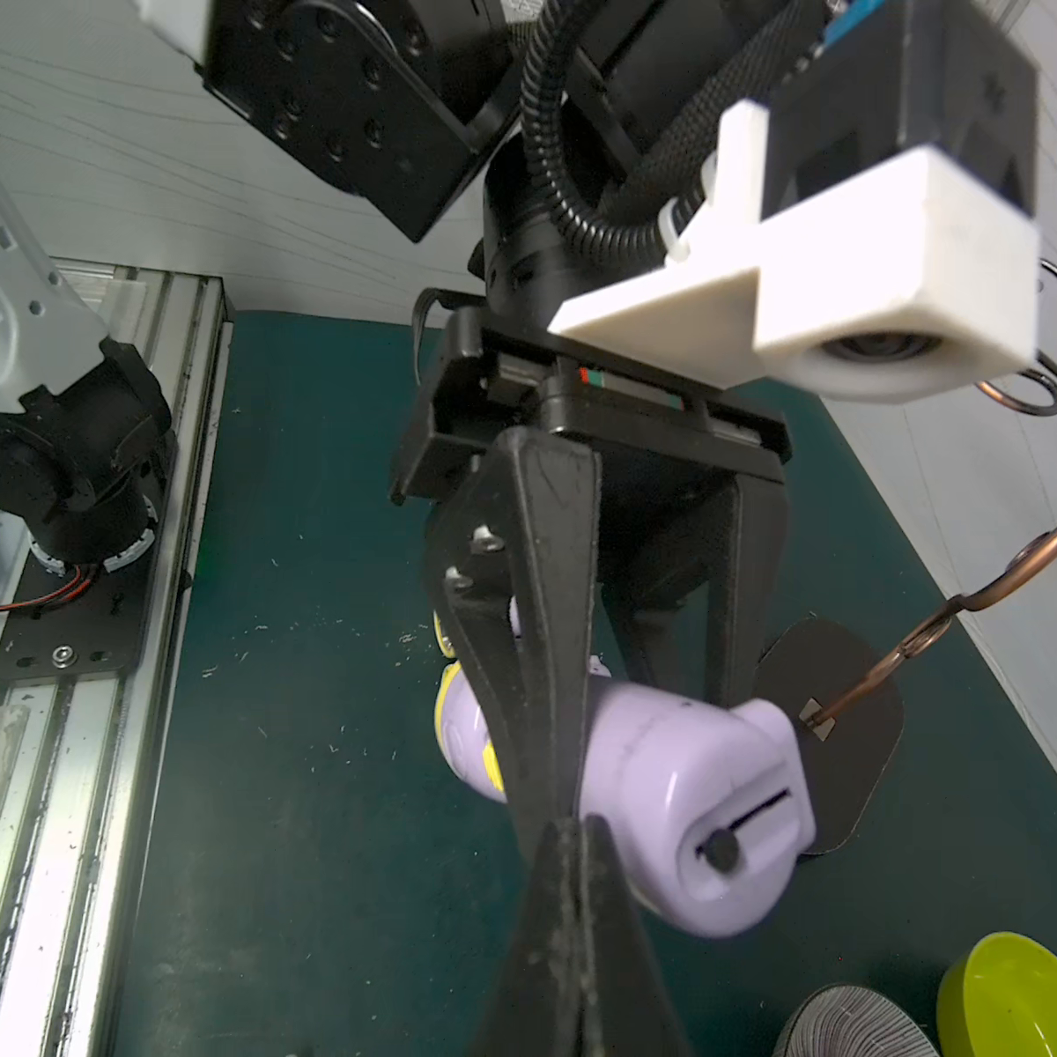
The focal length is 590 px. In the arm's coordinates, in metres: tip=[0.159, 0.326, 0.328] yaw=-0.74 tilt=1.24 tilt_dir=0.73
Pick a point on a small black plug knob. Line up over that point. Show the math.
Small black plug knob: pixel (717, 850)
Where the gripper would land: (390, 1034)
Gap right in the picture ≈ 0.025 m
Gap up in the picture ≈ 0.002 m
Picture right, in the arm's axes = (cos(yaw), sin(yaw)) = (cos(-0.74), sin(-0.74)) = (0.738, -0.674)
Picture up, in the arm's axes = (-sin(yaw), cos(yaw)) = (0.674, 0.738)
Move = gap right × picture right + gap up × picture up = 0.025 × (0.738, -0.674) + 0.002 × (0.674, 0.738) = (0.020, -0.015) m
New position = tip + move = (0.159, 0.326) + (0.020, -0.015) = (0.179, 0.311) m
Length of the move = √(0.020² + (-0.015)²) = 0.025 m
Lined up before the move (within 0.02 m)? 0.025 ≥ 0.02, so no
